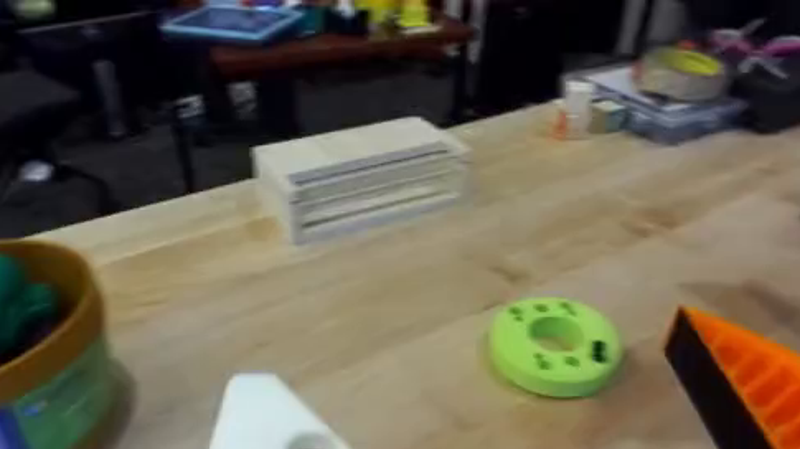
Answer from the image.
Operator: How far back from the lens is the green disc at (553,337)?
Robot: Maybe 43.4cm.
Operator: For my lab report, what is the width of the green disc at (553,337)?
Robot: Something like 8.6cm.
